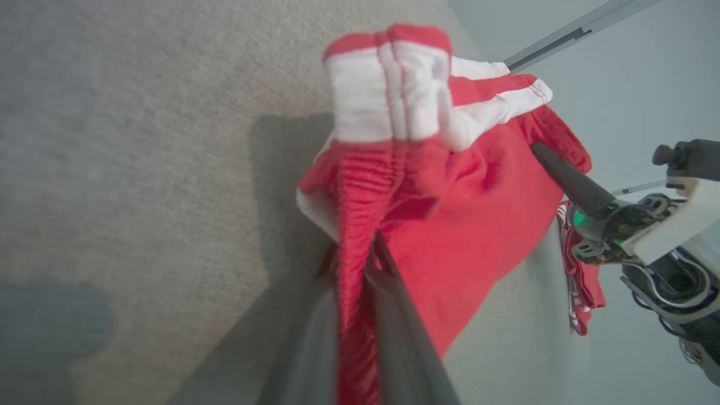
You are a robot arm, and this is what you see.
Input: Estimate the depth separation of point (570, 189) relative to point (203, 241).
Output: 0.159 meters
Input: Estimate the depth separation of point (453, 26) relative to point (376, 153).
Output: 0.198 meters
Input: What's the length of the vector from point (70, 52) to point (453, 26)?
Output: 0.302 meters
Input: how far is point (127, 275) from point (376, 153) in real life
Output: 0.069 meters
Input: How far is it from point (151, 289) over to point (570, 189)?
Output: 0.294 meters
Input: Estimate how far from the lens point (70, 52) is.
Output: 0.063 meters
Input: I want to know how far point (127, 275) is from the camera.
Output: 0.066 meters
